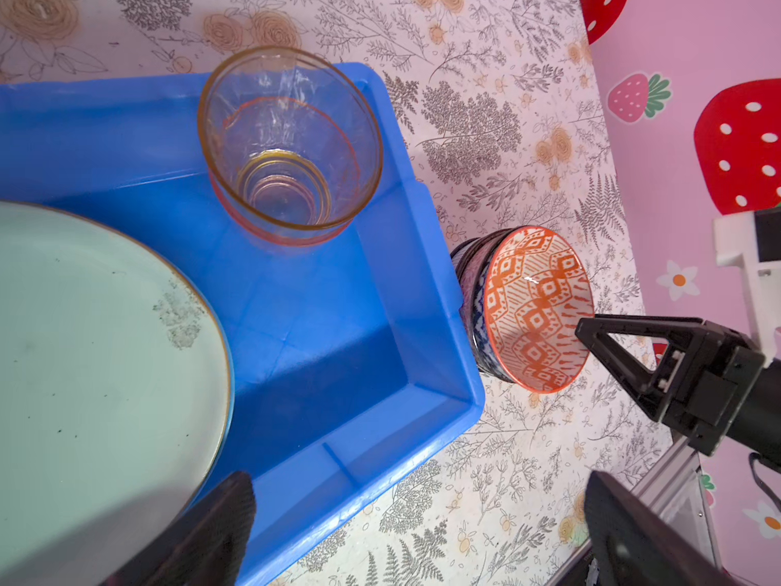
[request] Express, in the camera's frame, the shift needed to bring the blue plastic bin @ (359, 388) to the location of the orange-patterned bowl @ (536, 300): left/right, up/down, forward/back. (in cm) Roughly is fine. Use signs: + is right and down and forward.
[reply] 16, -7, 1
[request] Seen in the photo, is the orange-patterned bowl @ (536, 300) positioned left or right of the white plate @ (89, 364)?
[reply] right
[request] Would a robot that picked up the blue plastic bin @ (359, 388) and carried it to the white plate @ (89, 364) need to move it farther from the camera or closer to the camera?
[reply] closer
